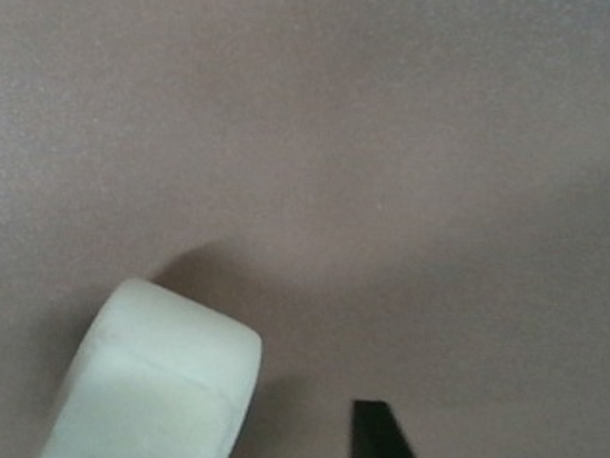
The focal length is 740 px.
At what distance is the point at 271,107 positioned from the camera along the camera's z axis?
0.172 metres

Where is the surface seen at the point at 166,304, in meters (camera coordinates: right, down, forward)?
(-0.029, 0.015, 0.151)

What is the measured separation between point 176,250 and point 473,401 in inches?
3.15

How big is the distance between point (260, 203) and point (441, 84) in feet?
0.163

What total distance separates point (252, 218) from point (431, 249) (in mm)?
43

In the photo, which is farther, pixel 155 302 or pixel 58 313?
pixel 58 313

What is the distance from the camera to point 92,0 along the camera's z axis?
6.48 inches

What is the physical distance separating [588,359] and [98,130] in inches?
5.04

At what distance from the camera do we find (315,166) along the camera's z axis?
17.5 cm

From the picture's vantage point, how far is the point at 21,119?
16.9cm

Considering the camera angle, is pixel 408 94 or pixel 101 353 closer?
pixel 101 353

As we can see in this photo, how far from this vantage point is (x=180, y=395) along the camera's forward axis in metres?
0.146

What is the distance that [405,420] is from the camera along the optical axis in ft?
0.617

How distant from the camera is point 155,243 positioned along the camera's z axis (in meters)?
0.176

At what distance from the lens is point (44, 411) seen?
183mm

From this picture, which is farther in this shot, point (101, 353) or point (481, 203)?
point (481, 203)

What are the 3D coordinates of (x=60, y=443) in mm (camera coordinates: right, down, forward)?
(-49, 43, 145)

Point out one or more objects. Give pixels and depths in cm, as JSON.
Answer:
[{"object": "bun", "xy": [147, 455], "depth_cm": 14.8}]
